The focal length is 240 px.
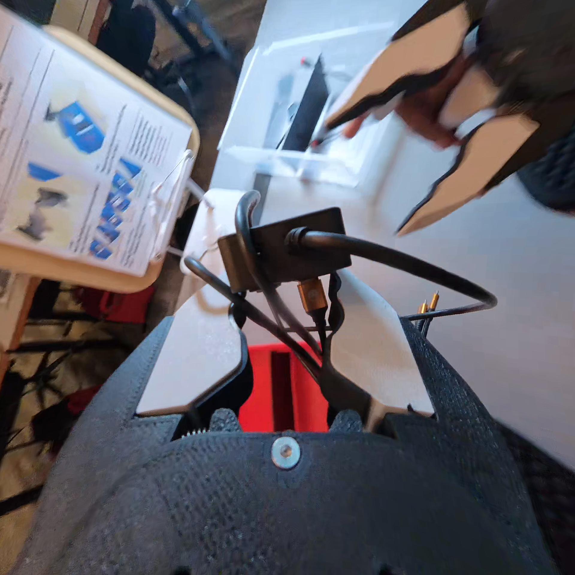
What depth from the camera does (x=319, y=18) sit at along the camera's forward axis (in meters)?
0.572

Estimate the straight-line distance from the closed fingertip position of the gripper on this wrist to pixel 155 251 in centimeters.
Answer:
37.6

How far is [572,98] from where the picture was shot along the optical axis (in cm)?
13.9

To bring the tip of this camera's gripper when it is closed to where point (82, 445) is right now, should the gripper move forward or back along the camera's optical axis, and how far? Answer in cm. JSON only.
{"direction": "back", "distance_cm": 9.0}

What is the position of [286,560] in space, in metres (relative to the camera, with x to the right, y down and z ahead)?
(0.000, 0.042, 0.037)

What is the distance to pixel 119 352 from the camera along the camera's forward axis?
191.4cm

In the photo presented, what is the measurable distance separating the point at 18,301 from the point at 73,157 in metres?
1.307

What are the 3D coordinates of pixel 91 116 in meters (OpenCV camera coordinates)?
(-0.296, -0.257, 0.364)

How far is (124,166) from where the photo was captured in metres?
0.398

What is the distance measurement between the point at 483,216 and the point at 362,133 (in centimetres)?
26.2

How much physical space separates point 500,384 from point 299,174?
1.569 ft

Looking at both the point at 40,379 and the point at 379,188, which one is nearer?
the point at 379,188

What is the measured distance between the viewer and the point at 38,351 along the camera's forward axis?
149.2cm

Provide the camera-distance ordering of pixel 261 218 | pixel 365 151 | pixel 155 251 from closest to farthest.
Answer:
1. pixel 365 151
2. pixel 155 251
3. pixel 261 218

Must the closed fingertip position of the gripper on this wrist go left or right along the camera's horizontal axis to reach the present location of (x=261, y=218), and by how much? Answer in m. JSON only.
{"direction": "left", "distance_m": 0.058}

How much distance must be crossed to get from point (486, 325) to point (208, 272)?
390 millimetres

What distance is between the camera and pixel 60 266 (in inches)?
14.64

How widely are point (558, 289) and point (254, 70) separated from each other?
0.637 meters

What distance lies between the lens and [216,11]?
6.598 feet

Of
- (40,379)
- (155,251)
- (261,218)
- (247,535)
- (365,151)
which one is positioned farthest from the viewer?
(40,379)

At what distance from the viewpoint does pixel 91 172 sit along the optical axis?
1.231 ft

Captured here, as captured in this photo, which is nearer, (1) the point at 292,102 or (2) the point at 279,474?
(2) the point at 279,474

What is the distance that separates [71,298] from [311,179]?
304.0 cm

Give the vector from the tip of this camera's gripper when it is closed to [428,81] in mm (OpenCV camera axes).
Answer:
(92, -125, 13)

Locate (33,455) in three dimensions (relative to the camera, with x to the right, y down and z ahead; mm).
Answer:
(-2367, 1567, 2252)

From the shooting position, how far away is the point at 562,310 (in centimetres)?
30.2

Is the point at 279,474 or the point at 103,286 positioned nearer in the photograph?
the point at 279,474
